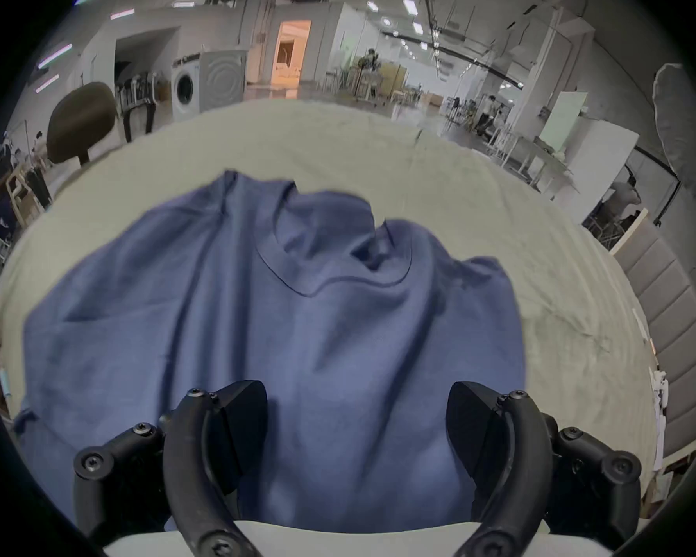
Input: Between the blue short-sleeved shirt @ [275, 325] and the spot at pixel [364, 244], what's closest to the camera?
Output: the blue short-sleeved shirt @ [275, 325]
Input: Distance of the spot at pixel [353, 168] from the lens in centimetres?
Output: 32.0cm
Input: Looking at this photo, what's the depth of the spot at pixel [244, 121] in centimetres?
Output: 44.1cm
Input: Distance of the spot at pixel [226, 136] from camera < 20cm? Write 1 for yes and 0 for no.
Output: 0
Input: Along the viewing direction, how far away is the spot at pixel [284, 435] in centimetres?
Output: 10.2cm
